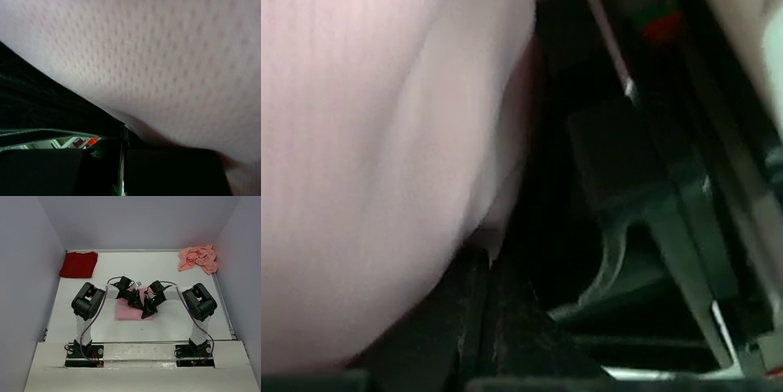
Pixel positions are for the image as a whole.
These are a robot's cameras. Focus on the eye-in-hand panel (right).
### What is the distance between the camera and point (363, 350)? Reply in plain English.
Maybe 9.9 centimeters.

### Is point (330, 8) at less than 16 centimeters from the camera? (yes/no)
yes

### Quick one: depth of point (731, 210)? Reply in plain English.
Close to 9.7 centimeters.

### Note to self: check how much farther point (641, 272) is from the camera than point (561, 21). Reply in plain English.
Roughly 3.1 centimeters farther from the camera.

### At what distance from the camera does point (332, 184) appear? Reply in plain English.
I'd estimate 7.8 centimeters.

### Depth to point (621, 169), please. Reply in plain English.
Estimated at 9.6 centimeters.

